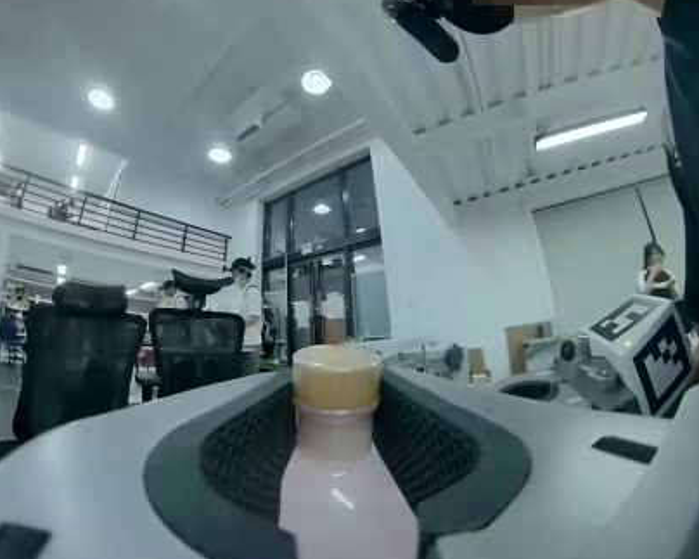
Which of the two, the point at (153, 301) or the point at (464, 120), is further from the camera? The point at (153, 301).
Distance, the point at (459, 37) to the point at (464, 120)? Write numbers in words. Eighty-six centimetres.
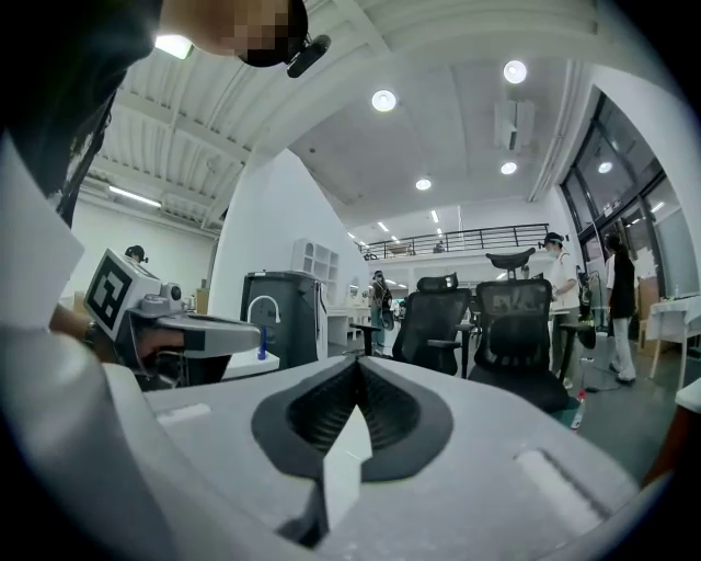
Which of the two, the point at (295, 185) or the point at (495, 298), is further from the camera? The point at (295, 185).
Distance, the point at (495, 298) to the point at (441, 151)? Write numbers in words. Five hundred sixty centimetres.
